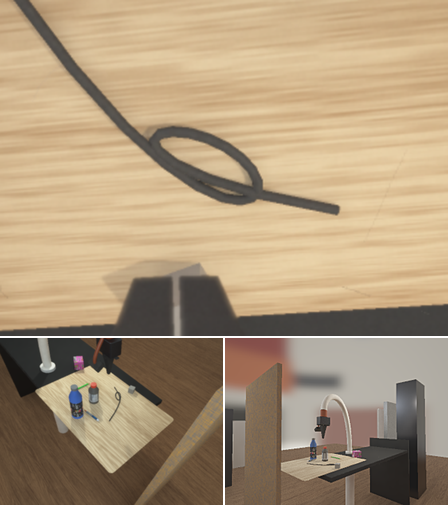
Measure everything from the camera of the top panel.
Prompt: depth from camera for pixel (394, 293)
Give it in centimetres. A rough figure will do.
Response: Its depth is about 34 cm.

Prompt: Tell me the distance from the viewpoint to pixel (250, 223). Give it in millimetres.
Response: Close to 307 mm.

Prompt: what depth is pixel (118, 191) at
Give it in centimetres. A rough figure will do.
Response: Pixel (118, 191) sits about 29 cm away.

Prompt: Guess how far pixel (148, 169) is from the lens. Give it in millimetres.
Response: Somewhere near 287 mm.

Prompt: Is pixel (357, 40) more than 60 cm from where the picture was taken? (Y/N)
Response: N

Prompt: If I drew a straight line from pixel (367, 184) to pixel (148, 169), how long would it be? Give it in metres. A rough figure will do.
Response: Around 0.12 m.

